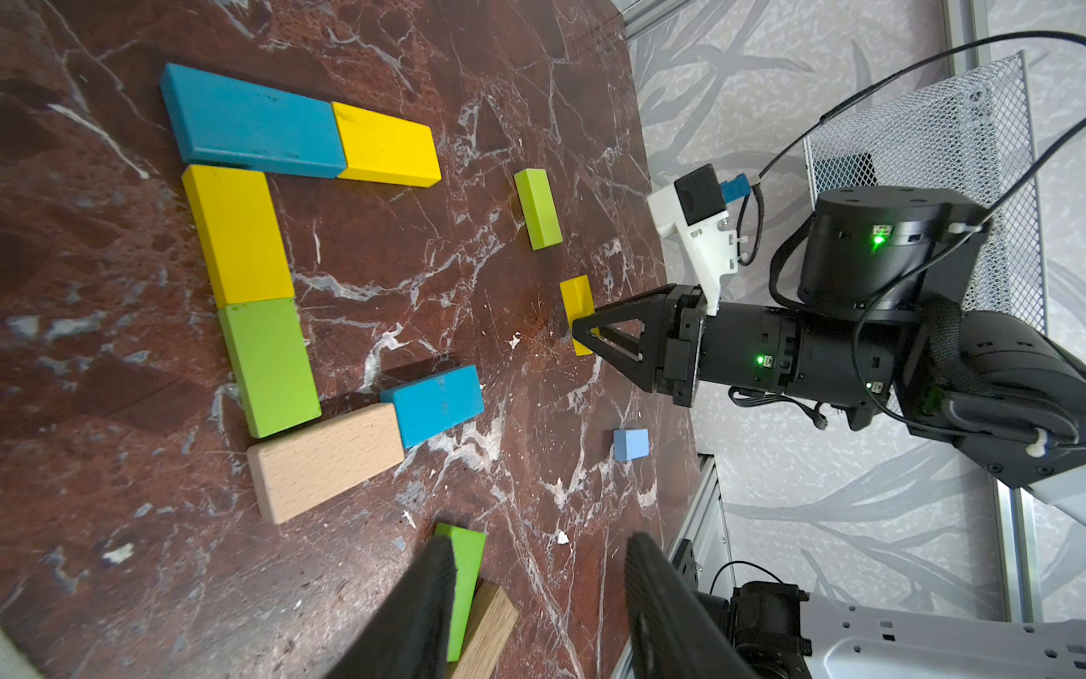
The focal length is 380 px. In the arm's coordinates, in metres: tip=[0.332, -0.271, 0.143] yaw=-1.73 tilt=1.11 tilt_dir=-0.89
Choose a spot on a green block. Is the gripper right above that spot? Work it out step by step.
Green block: pixel (468, 558)
Going straight down, the gripper lands at: (323, 509)
Offset right in the picture: about 0.085 m
Offset up in the picture: about -0.034 m
Picture right, in the arm's axes = (cos(yaw), sin(yaw)) = (cos(-1.73), sin(-1.73)) = (-0.159, -0.987)
Picture up, in the arm's axes = (-sin(yaw), cos(yaw)) = (0.987, -0.159)
Move = offset right * picture right + offset up * picture up = 0.085 * (-0.159, -0.987) + (-0.034) * (0.987, -0.159) = (-0.047, -0.078) m
New position = tip + move = (0.332, -0.271) + (-0.047, -0.078) = (0.285, -0.349) m
Distance to move = sqrt((-0.047)^2 + (-0.078)^2) = 0.091 m
Lined up (within 0.02 m)? 0.091 >= 0.02, so no
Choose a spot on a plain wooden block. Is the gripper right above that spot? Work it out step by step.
Plain wooden block: pixel (490, 618)
Going straight down, the gripper lands at: (323, 509)
Offset right in the picture: about 0.107 m
Offset up in the picture: about -0.069 m
Picture right, in the arm's axes = (cos(yaw), sin(yaw)) = (cos(-1.73), sin(-1.73)) = (-0.159, -0.987)
Picture up, in the arm's axes = (-sin(yaw), cos(yaw)) = (0.987, -0.159)
Move = offset right * picture right + offset up * picture up = 0.107 * (-0.159, -0.987) + (-0.069) * (0.987, -0.159) = (-0.085, -0.095) m
New position = tip + move = (0.332, -0.271) + (-0.085, -0.095) = (0.247, -0.366) m
Distance to move = sqrt((-0.085)^2 + (-0.095)^2) = 0.127 m
Lined up (within 0.02 m)? 0.127 >= 0.02, so no
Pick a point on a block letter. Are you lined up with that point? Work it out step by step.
Block letter: pixel (238, 236)
Going straight down, the gripper lands at: (323, 509)
Offset right in the picture: about -0.047 m
Offset up in the picture: about 0.100 m
Picture right, in the arm's axes = (cos(yaw), sin(yaw)) = (cos(-1.73), sin(-1.73)) = (-0.159, -0.987)
Picture up, in the arm's axes = (-sin(yaw), cos(yaw)) = (0.987, -0.159)
Move = offset right * picture right + offset up * picture up = -0.047 * (-0.159, -0.987) + 0.100 * (0.987, -0.159) = (0.106, 0.030) m
New position = tip + move = (0.332, -0.271) + (0.106, 0.030) = (0.438, -0.241) m
Distance to move = sqrt(0.106^2 + 0.030^2) = 0.110 m
Lined up (within 0.02 m)? 0.110 >= 0.02, so no
